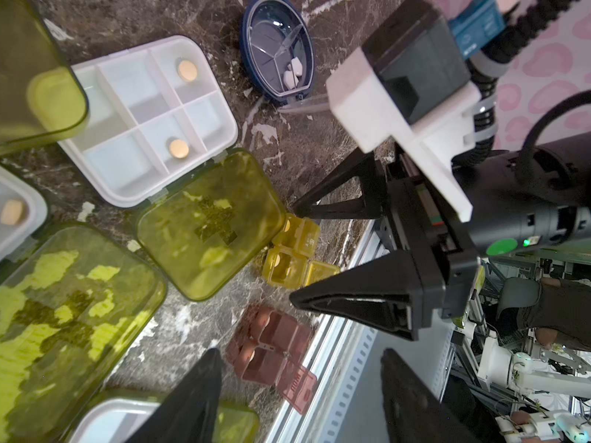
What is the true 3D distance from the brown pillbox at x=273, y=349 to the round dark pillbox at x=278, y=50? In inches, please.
9.6 inches
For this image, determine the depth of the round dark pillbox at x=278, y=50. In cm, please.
21.4 centimetres
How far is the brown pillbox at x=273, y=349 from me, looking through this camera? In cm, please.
21.6 centimetres
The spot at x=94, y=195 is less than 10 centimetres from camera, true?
nope
